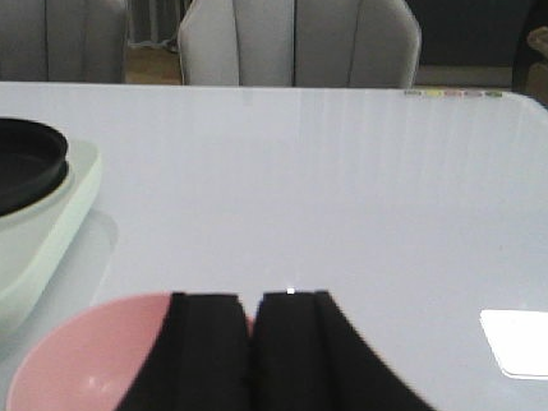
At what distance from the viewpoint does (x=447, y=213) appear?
590 mm

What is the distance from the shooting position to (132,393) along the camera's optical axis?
8.6cm

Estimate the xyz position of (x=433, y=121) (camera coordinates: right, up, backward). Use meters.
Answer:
(0.202, 0.106, -0.806)

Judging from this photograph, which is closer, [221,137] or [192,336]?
[192,336]

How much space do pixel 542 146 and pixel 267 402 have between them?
0.729 meters

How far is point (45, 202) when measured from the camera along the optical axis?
45.8 cm

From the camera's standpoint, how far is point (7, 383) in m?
0.384

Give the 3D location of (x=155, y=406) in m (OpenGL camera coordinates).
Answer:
(-0.016, -0.026, -0.083)

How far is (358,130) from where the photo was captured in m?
0.772

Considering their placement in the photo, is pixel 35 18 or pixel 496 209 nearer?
pixel 496 209

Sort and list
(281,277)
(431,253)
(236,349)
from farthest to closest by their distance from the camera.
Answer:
(431,253), (281,277), (236,349)

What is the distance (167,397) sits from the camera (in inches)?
3.36

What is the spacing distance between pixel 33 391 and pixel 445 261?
13.11 inches

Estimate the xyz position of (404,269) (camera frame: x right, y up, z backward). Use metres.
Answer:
(0.102, -0.050, -0.506)

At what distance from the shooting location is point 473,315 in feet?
1.502

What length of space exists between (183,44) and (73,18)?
0.472m

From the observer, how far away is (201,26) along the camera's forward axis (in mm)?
1229

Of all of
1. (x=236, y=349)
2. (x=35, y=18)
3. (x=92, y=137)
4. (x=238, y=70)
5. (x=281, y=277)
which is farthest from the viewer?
(x=35, y=18)

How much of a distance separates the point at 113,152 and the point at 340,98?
344 mm

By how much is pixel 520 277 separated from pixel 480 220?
0.089 metres

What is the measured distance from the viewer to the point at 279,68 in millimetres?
1327

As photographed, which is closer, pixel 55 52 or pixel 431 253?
pixel 431 253

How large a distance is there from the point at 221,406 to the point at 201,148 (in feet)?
2.078
